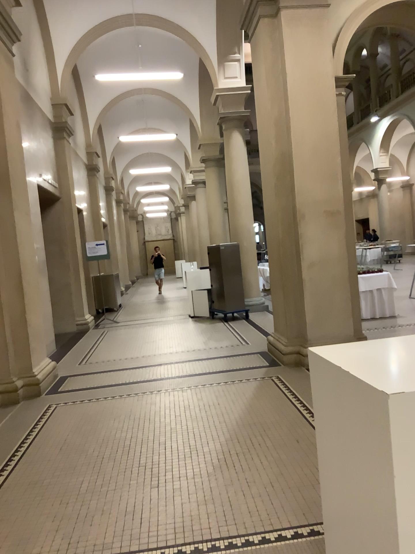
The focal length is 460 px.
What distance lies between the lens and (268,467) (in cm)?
290

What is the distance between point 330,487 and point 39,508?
1857mm

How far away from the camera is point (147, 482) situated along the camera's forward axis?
112 inches

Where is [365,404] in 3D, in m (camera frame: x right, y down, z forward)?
(0.44, 0.36, 1.29)

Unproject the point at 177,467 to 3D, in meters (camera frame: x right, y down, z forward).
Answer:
(-0.20, 1.24, 3.00)

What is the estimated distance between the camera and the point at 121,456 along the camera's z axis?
3242 millimetres

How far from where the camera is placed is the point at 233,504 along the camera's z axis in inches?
99.6

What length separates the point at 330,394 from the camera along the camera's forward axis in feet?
5.05

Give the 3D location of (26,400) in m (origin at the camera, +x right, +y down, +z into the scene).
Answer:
(-1.93, 1.32, 4.90)

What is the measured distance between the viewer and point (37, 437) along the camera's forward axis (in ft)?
12.4

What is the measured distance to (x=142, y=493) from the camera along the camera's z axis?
2723 mm

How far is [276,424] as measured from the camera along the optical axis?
358 cm

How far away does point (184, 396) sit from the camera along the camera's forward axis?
14.6 ft

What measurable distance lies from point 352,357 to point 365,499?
42 centimetres

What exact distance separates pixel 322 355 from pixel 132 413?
2.84m
